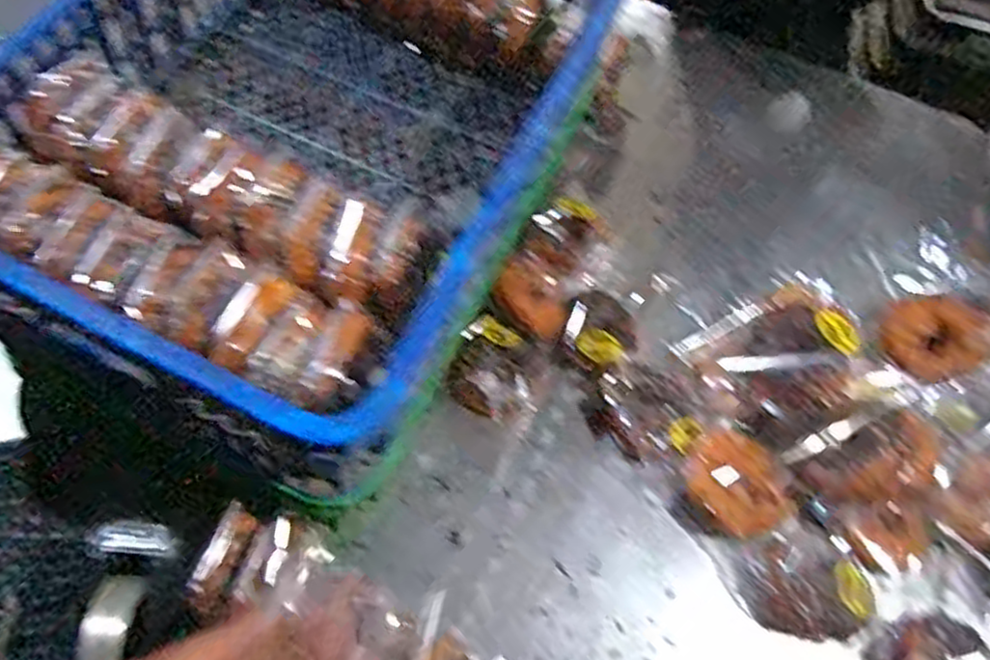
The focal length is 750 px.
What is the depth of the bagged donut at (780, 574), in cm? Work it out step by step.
Endpoints: (723, 583), (873, 584)
Real size ≈ 13.6 cm
Apparent size = √((873 - 723)² + (584 - 583)²) = 150 px
Depth = focal length × real size / apparent size = 750 × 13.6 / 150 = 68.0 cm
